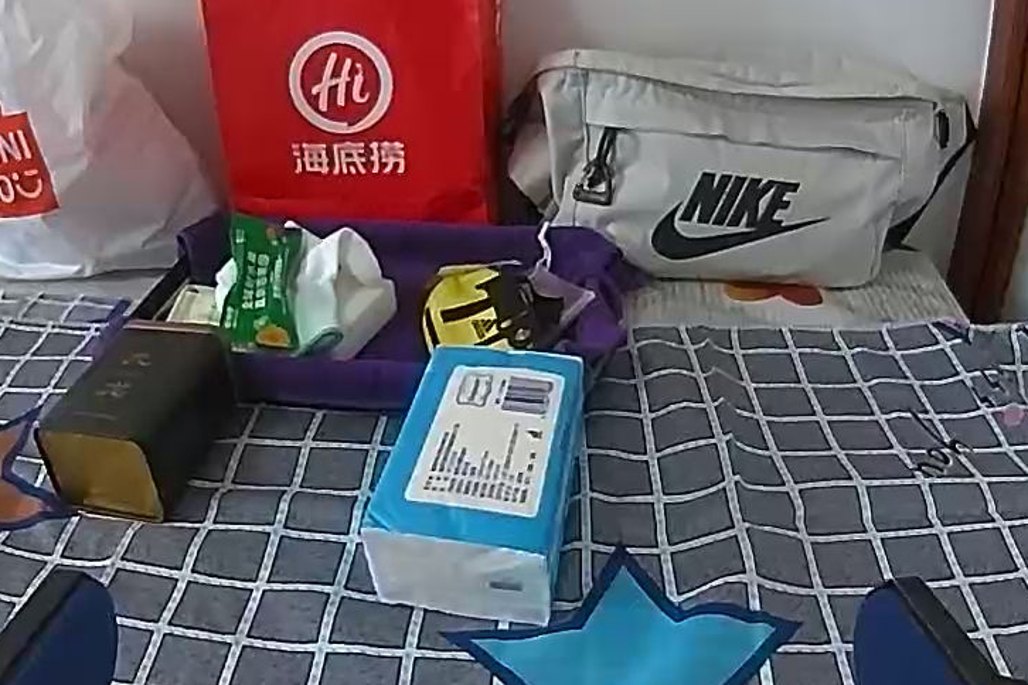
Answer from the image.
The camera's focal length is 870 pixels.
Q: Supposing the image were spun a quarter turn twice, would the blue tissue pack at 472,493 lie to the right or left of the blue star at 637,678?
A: right
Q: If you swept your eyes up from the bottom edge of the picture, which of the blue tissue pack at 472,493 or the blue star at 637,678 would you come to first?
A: the blue star
